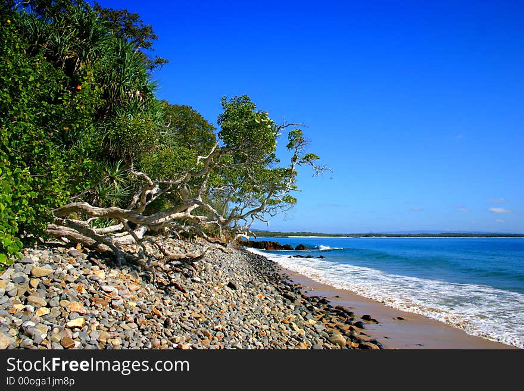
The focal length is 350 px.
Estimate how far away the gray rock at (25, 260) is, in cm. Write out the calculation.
Edges: (15, 261), (34, 261)
True size ≈ 34.2 cm
Size in the image = 34 - 15 = 19 px
Depth = focal length * true size / size in the image = 350 * 34.2 / 19 = 630.0 cm
